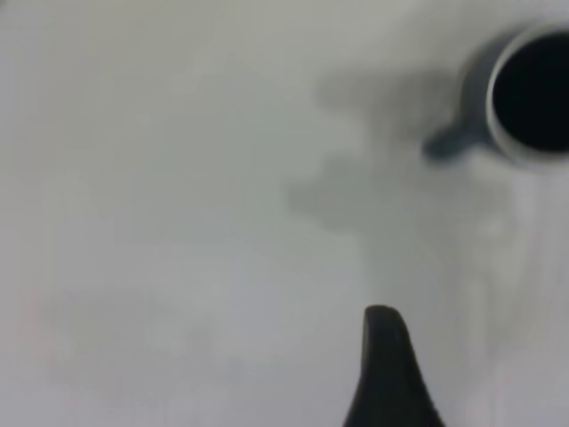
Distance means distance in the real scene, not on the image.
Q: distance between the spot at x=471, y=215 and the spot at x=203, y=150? About 22.4cm apart.
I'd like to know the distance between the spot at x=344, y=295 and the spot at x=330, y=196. The distance is about 8.6cm.
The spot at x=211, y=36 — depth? The depth is 44.0cm.
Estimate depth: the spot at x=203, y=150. Maybe 46.1cm.
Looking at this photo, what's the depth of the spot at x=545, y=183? Roughly 40.5cm from the viewpoint.
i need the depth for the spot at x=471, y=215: Close to 42.2cm.
